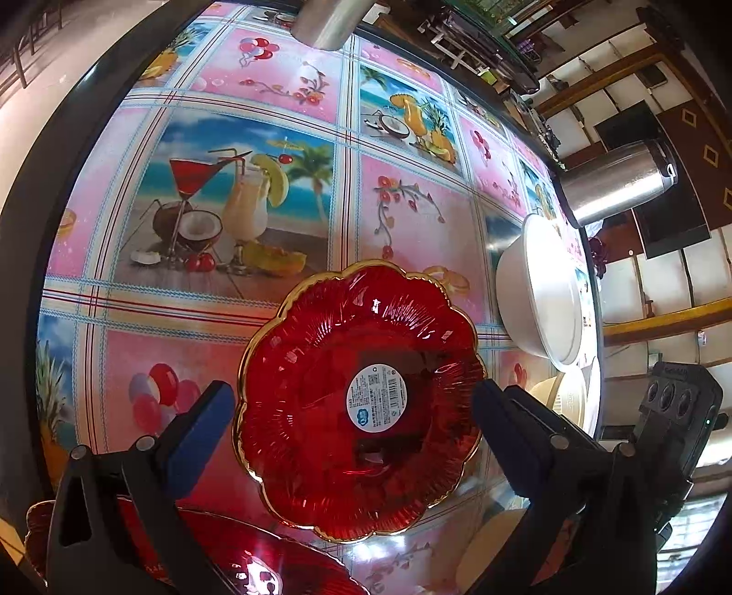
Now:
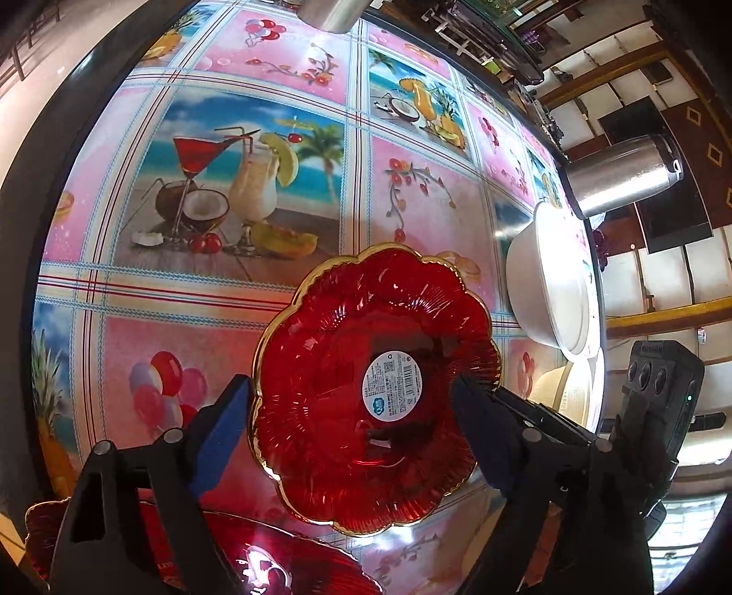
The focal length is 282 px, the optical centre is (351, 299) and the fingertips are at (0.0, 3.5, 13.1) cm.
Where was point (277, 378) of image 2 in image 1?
[261, 387]
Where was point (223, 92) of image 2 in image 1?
[217, 113]
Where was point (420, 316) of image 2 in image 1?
[405, 331]
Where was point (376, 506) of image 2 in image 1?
[359, 514]
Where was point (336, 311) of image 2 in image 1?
[321, 325]
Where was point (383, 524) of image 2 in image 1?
[364, 532]
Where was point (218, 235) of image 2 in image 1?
[212, 254]
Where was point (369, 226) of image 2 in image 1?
[357, 244]
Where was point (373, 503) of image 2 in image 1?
[356, 511]
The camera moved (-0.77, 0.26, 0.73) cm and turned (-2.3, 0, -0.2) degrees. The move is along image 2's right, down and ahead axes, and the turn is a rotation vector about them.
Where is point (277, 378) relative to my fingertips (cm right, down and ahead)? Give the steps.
Match in image 1: (261, 387)
Lens distortion: too large to triangulate
Depth ~ 11.8 cm
Right of the camera ~ -3.3 cm
Down from the camera ~ 3.5 cm
From the fingertips = (right, down, depth) - fingertips = (-3.3, 3.5, 11.8) - (0.0, 3.5, 13.1) = (-3.3, 0.0, -1.3) cm
Between the fingers? maybe
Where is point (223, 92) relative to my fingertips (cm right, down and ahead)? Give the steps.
Match in image 1: (217, 113)
Lens distortion: too large to triangulate
Depth ~ 13.8 cm
Right of the camera ~ -8.7 cm
Down from the camera ~ -14.1 cm
From the fingertips = (right, down, depth) - fingertips = (-8.7, -14.1, 13.8) - (0.0, 3.5, 13.1) = (-8.7, -17.6, 0.7) cm
Between the fingers? no
